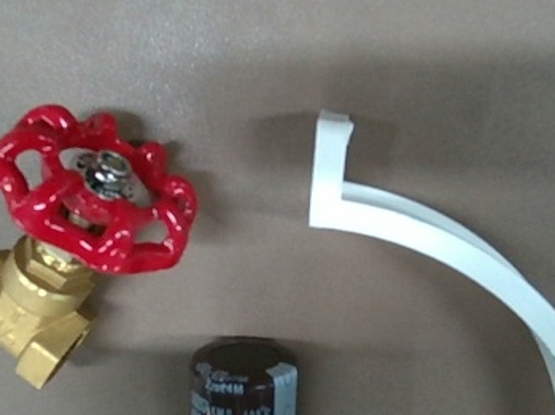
Turn this picture through a full turn: is the red handwheel then on the left or right of it? left
If the dark electrolytic capacitor and the red handwheel were packed into a tray keeping their left-to-right order from the photo, which end would the dark electrolytic capacitor go in, left or right? right
In image coordinates where y increases downward, which object has the smaller y value: the dark electrolytic capacitor or the red handwheel? the red handwheel
